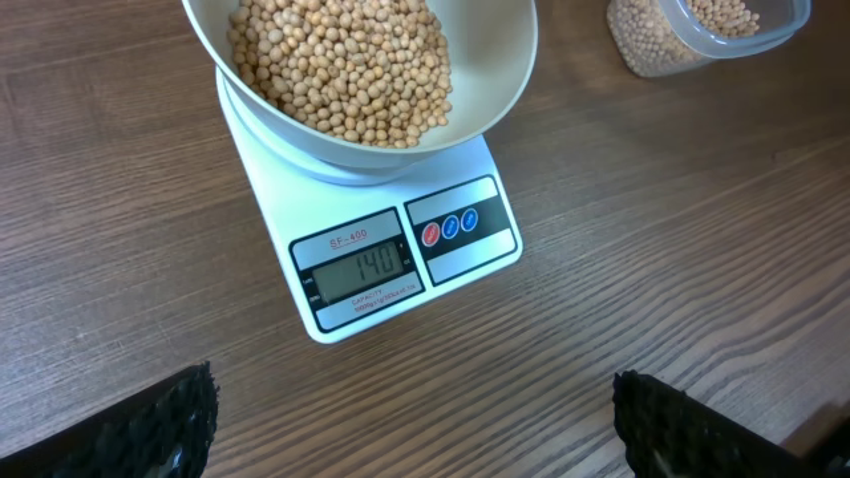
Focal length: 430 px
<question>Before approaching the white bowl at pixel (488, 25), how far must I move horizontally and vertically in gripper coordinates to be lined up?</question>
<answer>3.6cm to the right and 7.4cm up.</answer>
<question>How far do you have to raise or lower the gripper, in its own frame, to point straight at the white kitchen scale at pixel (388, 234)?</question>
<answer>4.0cm down.</answer>
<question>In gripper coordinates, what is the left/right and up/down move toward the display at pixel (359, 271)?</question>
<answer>3.9cm to the left and 5.6cm down.</answer>
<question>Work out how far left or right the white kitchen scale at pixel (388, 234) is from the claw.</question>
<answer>2.3cm to the left.</answer>
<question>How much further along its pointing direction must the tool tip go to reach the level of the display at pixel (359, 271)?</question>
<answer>14.9cm.</answer>
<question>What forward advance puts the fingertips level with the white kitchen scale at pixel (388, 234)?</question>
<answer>16.6cm.</answer>
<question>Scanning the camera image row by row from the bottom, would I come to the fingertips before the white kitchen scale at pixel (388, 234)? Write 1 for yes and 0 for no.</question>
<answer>1.</answer>
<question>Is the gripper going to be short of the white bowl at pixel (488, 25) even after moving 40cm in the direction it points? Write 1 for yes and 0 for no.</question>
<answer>0</answer>
